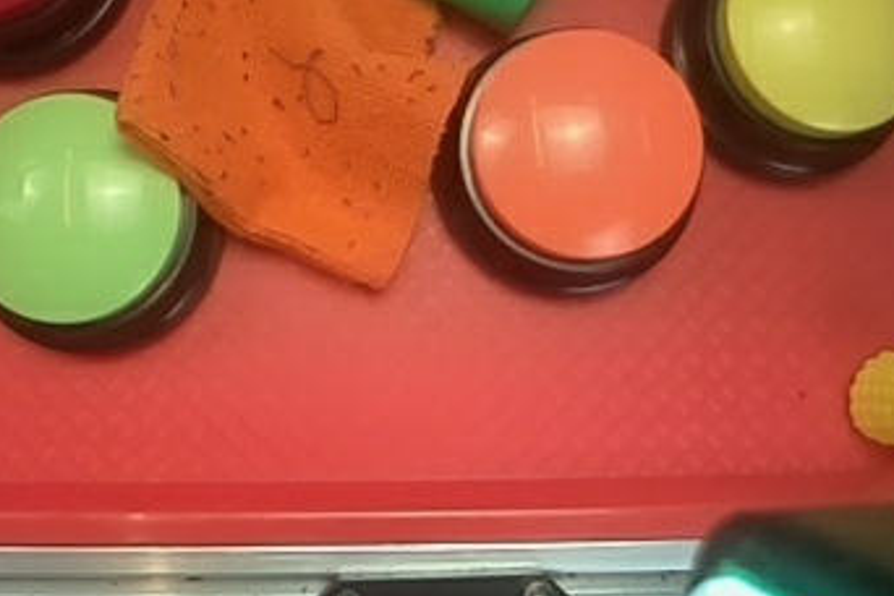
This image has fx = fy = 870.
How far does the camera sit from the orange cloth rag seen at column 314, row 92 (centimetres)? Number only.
26.2
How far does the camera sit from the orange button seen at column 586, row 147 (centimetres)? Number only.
25.6
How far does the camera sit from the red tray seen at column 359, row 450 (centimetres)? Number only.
28.7
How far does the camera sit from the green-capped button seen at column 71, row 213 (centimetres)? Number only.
25.2
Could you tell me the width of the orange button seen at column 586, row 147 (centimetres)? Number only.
7.3
